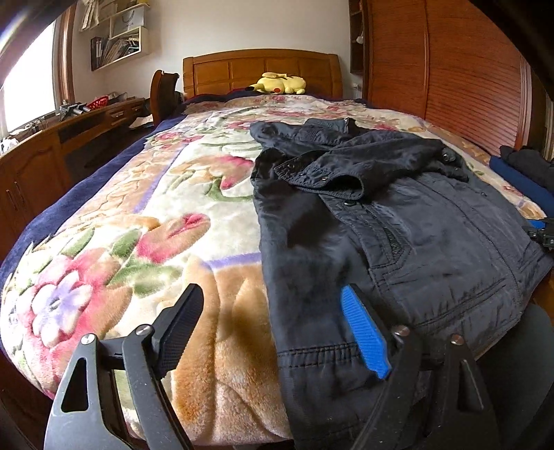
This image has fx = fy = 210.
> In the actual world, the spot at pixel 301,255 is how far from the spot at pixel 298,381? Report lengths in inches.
Approx. 3.1 inches.
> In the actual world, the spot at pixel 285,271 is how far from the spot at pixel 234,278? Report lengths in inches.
Approx. 1.5 inches.
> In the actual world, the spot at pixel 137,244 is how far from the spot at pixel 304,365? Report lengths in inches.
Approx. 7.4 inches.
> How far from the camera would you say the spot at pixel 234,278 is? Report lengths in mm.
Approx. 145 millimetres.
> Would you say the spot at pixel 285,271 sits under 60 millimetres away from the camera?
Nope.
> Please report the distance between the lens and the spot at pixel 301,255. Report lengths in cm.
Approx. 14.0 centimetres.
